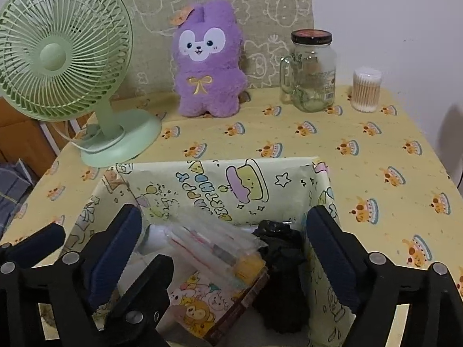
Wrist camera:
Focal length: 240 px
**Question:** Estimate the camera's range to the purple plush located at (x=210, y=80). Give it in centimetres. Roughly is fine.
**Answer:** 42 cm.

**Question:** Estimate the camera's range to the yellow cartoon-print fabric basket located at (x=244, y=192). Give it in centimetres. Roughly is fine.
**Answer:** 21 cm.

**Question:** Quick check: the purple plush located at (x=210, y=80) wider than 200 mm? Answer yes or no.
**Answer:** No.

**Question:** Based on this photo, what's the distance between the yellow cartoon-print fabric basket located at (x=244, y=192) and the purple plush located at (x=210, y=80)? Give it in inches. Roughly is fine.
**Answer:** 10 in.

